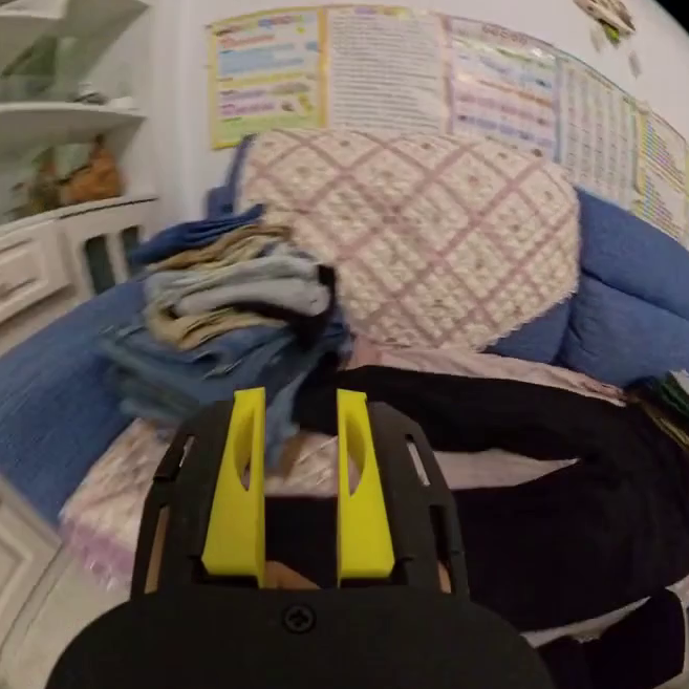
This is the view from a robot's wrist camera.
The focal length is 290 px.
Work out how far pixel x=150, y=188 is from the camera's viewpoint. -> 124.9cm
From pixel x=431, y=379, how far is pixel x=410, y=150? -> 79.5cm
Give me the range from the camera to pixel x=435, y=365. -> 97.8cm
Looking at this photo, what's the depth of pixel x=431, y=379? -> 91.1cm
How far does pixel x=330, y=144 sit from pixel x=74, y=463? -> 125.0cm
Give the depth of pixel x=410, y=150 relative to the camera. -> 94.2cm
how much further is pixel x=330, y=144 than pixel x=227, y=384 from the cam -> 45.9cm
